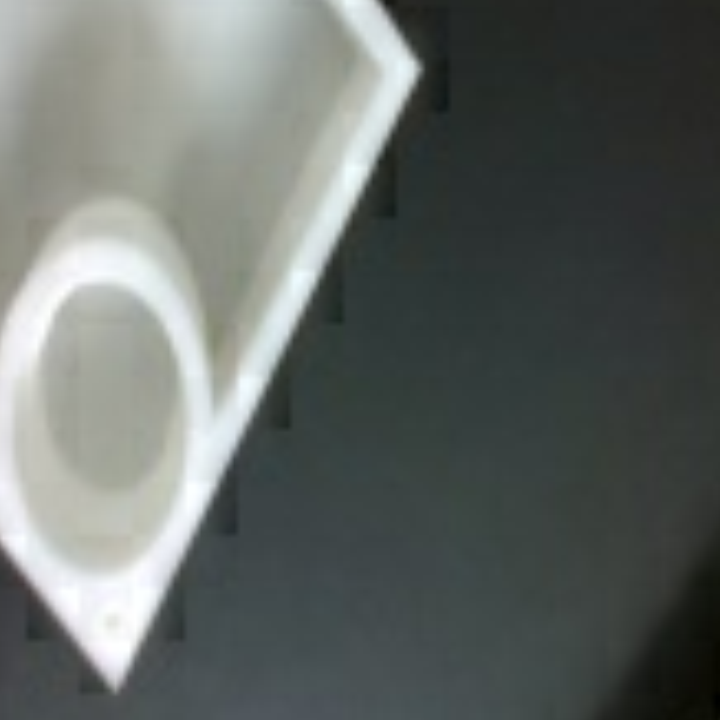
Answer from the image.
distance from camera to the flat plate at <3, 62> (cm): 17.2
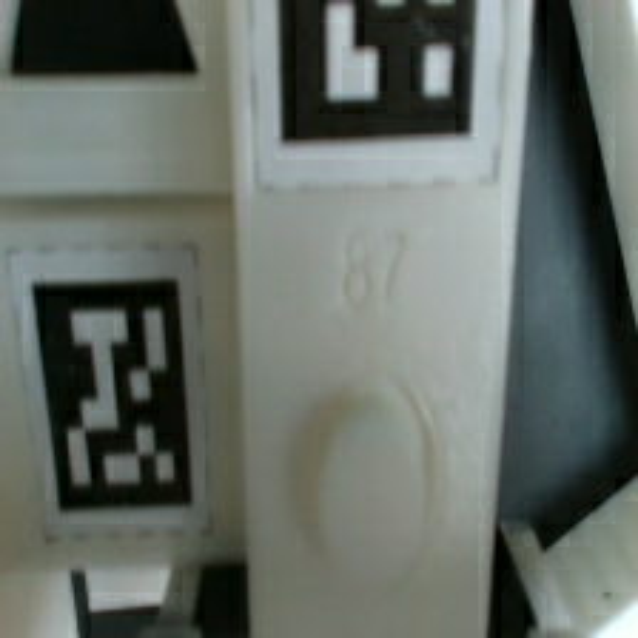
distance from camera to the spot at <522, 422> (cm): 17.8
